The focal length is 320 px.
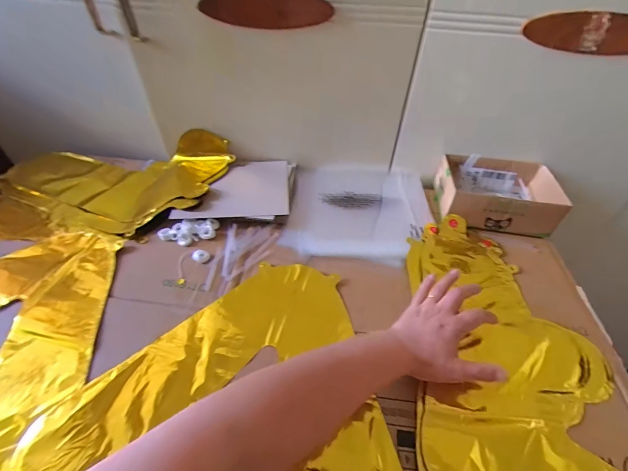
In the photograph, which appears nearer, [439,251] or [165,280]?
[165,280]

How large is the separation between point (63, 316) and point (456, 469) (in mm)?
507

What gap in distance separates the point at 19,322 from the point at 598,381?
2.409 ft

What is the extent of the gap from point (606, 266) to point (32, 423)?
3.718 feet

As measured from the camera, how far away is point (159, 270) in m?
0.475

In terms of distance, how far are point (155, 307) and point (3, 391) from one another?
176mm

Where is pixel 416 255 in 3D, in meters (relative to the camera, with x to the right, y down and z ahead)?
(0.162, 0.032, 0.509)

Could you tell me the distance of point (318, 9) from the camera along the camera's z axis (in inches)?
18.39

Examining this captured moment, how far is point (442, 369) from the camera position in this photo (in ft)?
1.111

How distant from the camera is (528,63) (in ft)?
1.959

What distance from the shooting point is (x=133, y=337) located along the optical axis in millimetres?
404

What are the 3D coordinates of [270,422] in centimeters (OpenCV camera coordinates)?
(-3.0, 12.8, 22.0)

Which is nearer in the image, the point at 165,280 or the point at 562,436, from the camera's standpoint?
the point at 562,436

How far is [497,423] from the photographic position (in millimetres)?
347

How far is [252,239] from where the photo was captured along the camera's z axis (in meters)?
0.528

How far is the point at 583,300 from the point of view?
46.4 centimetres

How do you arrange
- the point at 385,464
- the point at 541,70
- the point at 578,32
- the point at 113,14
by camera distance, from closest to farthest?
the point at 385,464 → the point at 578,32 → the point at 113,14 → the point at 541,70

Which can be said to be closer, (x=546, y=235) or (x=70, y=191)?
(x=546, y=235)

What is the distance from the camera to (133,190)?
61.8 centimetres

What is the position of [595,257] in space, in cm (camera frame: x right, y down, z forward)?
(69.3, 5.4, 78.9)

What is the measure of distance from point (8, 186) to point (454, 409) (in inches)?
36.56

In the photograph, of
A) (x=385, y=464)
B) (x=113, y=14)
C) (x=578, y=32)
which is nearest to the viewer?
(x=385, y=464)

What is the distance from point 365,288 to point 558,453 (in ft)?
0.886
